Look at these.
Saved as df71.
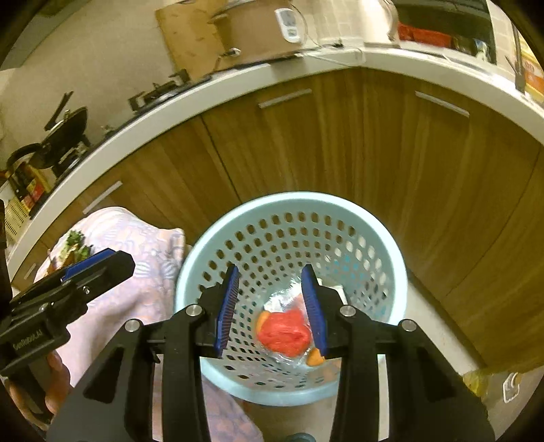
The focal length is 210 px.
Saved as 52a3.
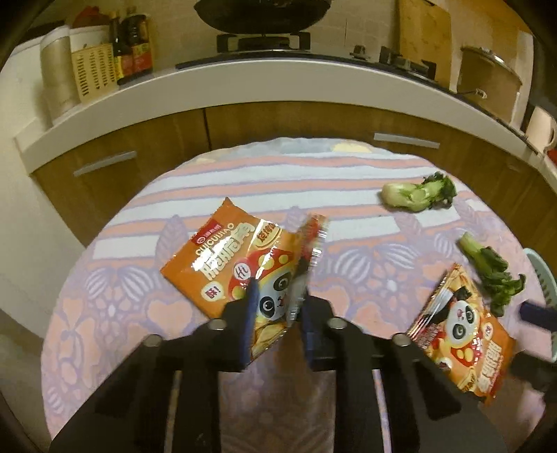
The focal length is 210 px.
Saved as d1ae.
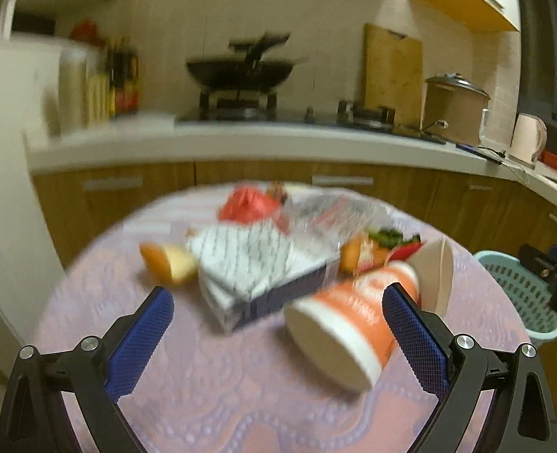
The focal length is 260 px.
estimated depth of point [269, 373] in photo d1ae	186mm.
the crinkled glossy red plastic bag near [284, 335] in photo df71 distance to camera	300mm.
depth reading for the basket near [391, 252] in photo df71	199mm.
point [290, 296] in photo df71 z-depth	382mm.
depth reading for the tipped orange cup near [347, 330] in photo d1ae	171mm.
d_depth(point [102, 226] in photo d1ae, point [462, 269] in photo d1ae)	168mm.
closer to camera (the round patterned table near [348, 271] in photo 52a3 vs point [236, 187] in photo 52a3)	The round patterned table near [348, 271] in photo 52a3.
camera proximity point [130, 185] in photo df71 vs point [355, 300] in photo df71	Point [355, 300] in photo df71.
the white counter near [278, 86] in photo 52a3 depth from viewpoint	202mm.
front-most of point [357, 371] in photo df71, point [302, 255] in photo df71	Point [357, 371] in photo df71.
